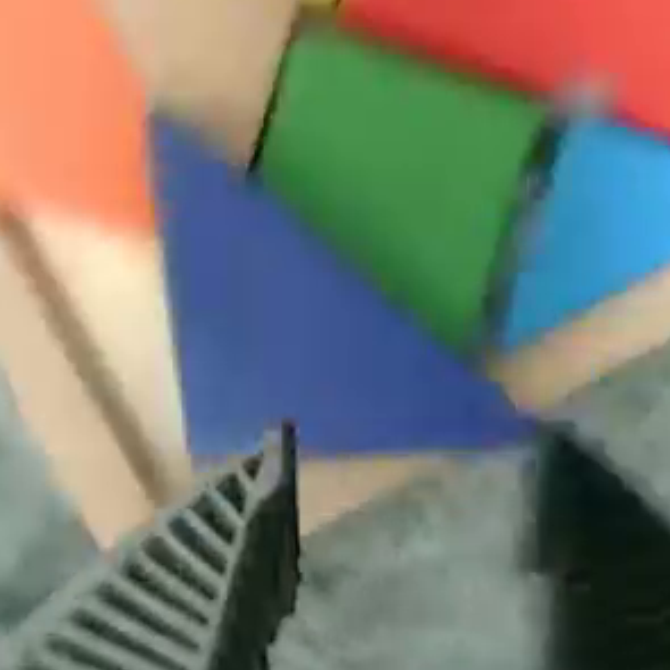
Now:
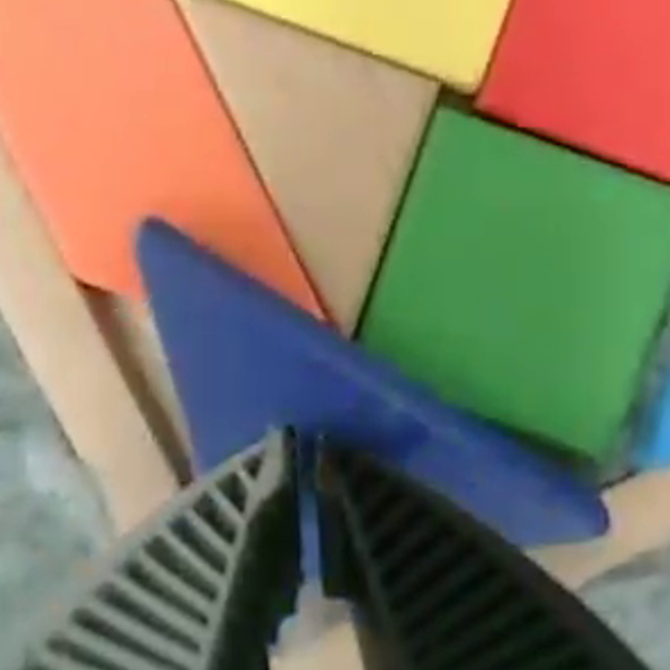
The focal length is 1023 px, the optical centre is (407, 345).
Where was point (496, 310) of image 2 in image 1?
[362, 205]
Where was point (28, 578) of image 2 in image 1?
out of view
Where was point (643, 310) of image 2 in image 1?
[496, 202]
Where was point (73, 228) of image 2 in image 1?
out of view
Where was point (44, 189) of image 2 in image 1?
out of view
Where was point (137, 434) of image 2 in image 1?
[40, 328]
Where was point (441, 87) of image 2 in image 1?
out of view
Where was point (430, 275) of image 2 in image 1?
[301, 175]
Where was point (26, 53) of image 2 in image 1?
out of view
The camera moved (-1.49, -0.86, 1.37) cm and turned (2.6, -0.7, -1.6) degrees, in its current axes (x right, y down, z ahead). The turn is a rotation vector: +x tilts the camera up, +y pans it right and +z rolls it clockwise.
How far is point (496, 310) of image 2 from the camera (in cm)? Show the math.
Match in image 1: (362, 205)
Lens distortion: small
Corrected for the turn = (362, 205) rotated by (-2.6, 0.7, 1.6) degrees = (378, 251)
Shift in x = 378 - 496 = -118 px
Pixels from centre = 378 - 407 = -29 px
Depth = (focal length * move right - pixels from centre * move ahead) / shift = (1023 * (-1.49) - (-29) * 1.37) / (-118) = (-1524.27 - (-39.73)) / (-118) = -1484.54 / (-118) = 12.6 cm
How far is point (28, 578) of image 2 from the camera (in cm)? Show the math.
Match in image 1: out of view, so can't triangulate
Estimated depth ~ 13.6 cm
